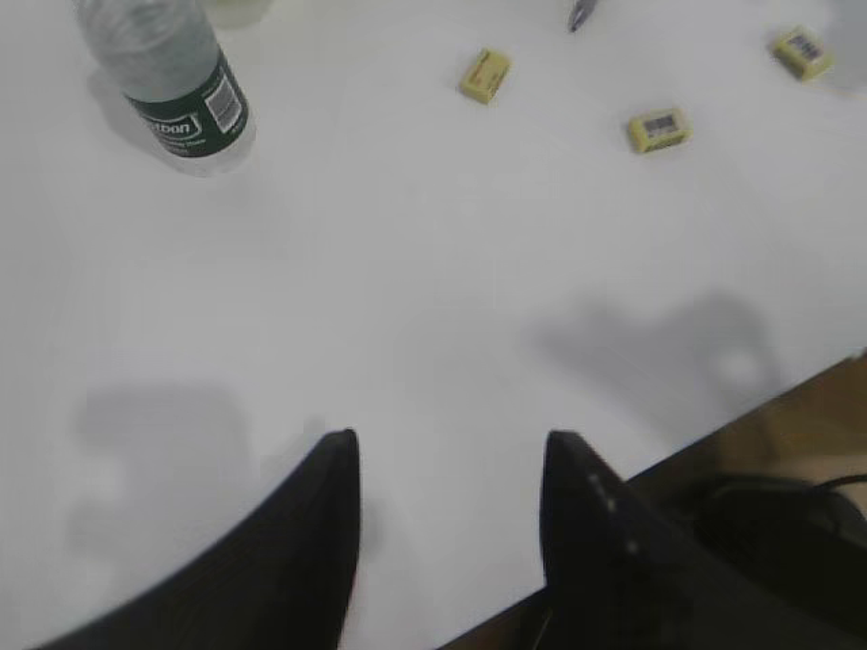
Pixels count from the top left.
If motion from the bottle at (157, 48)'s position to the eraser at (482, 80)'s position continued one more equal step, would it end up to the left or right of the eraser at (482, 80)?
right
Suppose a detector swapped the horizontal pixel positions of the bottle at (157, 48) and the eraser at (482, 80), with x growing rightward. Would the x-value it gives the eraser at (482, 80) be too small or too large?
too small
